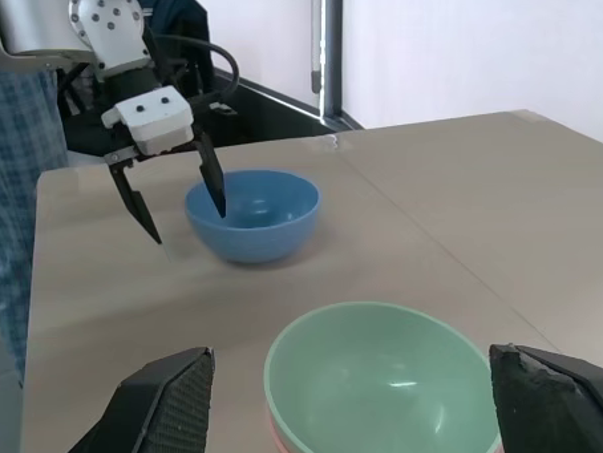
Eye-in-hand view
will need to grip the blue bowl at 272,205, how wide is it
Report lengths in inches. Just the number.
4.5
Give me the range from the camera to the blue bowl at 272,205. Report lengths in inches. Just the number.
21.3
